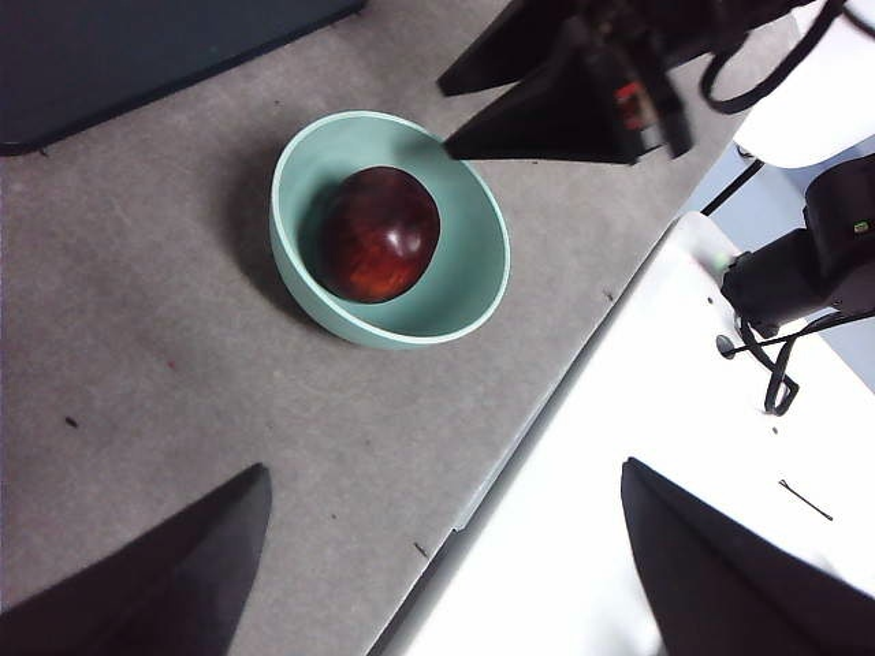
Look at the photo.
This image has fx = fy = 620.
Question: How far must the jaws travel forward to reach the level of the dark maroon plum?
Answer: 0.173 metres in the pointing direction.

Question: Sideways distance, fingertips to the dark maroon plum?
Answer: Around 0.032 metres left.

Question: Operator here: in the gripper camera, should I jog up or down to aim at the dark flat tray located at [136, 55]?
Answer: Camera frame says up.

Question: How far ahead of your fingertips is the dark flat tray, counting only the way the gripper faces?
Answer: 0.231 metres from the fingertips.

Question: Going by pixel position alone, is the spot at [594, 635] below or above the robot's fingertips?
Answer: In the shot, the spot at [594, 635] is below the robot's fingertips.

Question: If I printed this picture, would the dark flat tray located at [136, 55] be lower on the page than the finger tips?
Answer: No.

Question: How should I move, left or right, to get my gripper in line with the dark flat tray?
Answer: The dark flat tray? left.

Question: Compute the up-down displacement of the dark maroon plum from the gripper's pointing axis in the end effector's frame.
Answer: Go 0.013 metres up.

